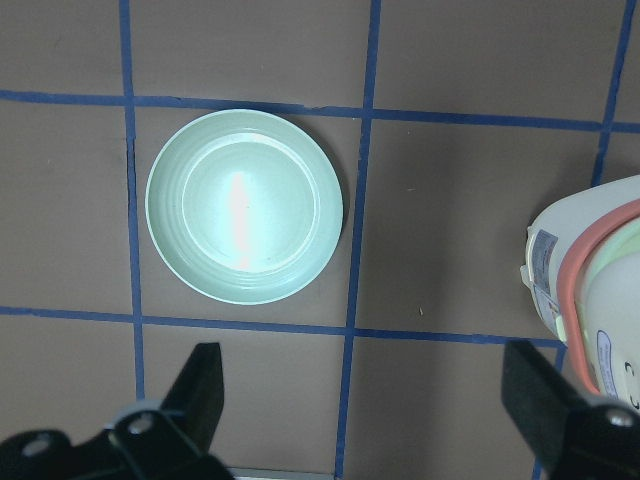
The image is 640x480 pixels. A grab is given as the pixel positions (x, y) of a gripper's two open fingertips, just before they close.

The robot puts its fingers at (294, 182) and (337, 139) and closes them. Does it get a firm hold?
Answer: Yes

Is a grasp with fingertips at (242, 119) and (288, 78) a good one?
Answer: No

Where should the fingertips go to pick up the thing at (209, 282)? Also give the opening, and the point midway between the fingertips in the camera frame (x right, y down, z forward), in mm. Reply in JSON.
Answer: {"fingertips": [[293, 182], [340, 144]], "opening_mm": 62, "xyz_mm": [-8, -78, 479]}

